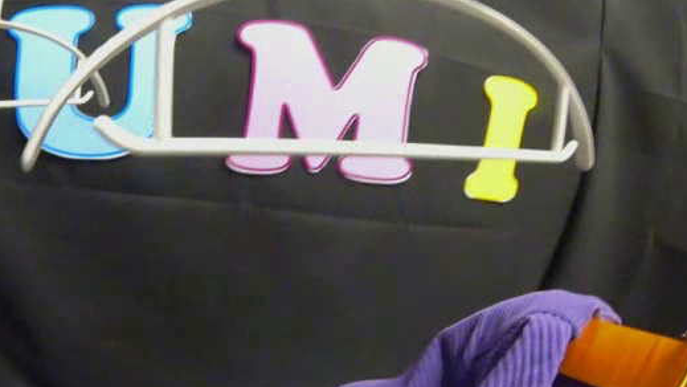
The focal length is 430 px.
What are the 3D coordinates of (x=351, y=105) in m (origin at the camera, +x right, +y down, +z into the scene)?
(0.020, -0.181, 0.761)

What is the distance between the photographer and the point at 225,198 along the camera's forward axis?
711 millimetres

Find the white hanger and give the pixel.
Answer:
[306, 69]

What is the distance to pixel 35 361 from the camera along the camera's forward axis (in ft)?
2.206

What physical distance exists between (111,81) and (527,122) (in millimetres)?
840

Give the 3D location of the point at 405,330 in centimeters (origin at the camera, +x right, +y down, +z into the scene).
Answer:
(15.6, 34.8, 92.3)

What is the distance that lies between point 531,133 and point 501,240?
0.280m

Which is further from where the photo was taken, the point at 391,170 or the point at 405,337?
the point at 405,337

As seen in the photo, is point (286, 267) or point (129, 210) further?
point (286, 267)

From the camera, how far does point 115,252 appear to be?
67.5 centimetres

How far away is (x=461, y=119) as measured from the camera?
2.730 ft

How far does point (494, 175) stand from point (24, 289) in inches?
39.66

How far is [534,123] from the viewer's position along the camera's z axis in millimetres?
881

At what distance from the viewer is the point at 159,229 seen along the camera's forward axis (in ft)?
2.264

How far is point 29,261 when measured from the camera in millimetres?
626

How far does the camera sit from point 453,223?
878mm

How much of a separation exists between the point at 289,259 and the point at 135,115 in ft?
1.334

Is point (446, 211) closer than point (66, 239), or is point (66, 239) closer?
point (66, 239)
